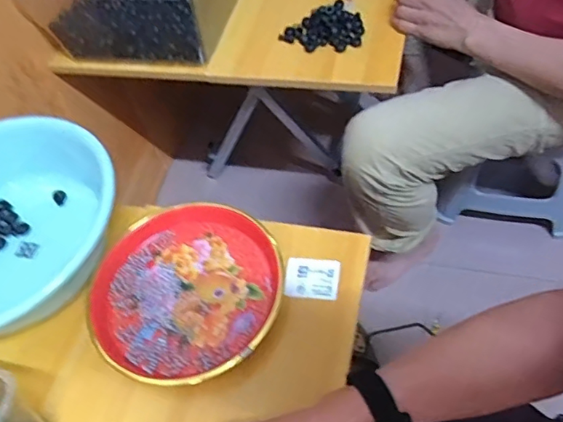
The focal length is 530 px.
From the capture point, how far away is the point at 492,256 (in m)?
1.11

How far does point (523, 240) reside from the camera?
1.12 metres

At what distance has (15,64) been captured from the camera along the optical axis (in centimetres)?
83.6

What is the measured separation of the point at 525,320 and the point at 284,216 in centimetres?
85.7

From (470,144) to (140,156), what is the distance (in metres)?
0.77

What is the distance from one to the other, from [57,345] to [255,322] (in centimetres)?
23.5

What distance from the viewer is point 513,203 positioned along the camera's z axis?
3.494 ft

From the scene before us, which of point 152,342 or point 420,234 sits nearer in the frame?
point 152,342

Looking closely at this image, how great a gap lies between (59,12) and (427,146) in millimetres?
623

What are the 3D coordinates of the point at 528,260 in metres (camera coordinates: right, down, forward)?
(0.507, 0.102, 1.098)

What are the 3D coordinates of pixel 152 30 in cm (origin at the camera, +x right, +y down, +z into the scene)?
(-21.1, -29.6, 87.0)

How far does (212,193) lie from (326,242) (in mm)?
706

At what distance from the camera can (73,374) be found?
0.58 metres

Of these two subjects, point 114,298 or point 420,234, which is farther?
point 420,234

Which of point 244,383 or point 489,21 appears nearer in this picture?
point 244,383

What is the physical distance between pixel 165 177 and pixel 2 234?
63.4 cm

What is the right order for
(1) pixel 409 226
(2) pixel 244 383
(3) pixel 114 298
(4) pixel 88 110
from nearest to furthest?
(2) pixel 244 383
(3) pixel 114 298
(1) pixel 409 226
(4) pixel 88 110

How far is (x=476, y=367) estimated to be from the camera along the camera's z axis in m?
0.43

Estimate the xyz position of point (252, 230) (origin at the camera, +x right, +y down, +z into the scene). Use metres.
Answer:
(-0.035, 0.024, 0.644)

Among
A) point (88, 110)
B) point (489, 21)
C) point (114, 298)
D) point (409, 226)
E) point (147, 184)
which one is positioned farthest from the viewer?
point (147, 184)

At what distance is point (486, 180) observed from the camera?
1144 millimetres

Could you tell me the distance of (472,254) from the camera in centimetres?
111.2

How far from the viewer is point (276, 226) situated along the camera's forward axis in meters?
0.64
